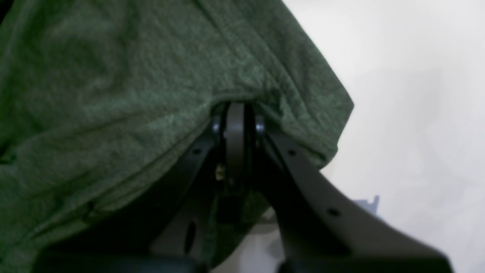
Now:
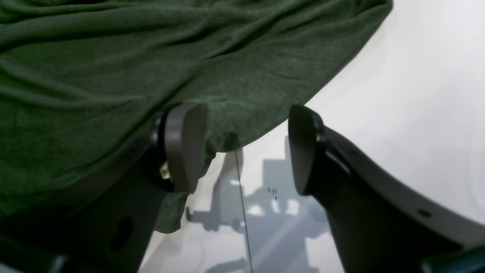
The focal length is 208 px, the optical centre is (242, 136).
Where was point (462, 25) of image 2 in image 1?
[470, 119]
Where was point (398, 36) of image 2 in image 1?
[384, 138]
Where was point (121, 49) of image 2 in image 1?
out of view
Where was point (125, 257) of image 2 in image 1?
on the gripper
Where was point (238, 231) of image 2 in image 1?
out of view
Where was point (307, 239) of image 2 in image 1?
out of view
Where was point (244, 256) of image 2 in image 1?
out of view
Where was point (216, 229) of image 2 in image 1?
out of view
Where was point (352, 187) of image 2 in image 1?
on the gripper
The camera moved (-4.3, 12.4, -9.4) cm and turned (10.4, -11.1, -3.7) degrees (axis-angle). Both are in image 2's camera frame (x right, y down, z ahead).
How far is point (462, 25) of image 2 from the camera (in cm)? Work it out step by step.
In image 1: (470, 119)
Lens distortion: too large to triangulate
Estimated depth: about 19.0 cm
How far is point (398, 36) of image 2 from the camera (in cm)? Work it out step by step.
In image 1: (384, 138)
Lens distortion: small
With the camera's turn undone = (384, 138) rotated by (-10.4, 11.1, 3.7) degrees = (456, 193)
Shift in y = 193 - 36 = 157 px
Pixels from centre = 193 - 136 = 57 px
Depth = (focal length * move down - pixels from centre * move ahead) / shift = (208 * 12.4 - 57 * (-9.4)) / 157 = (2579.2 - (-535.8)) / 157 = 3115 / 157 = 19.8 cm
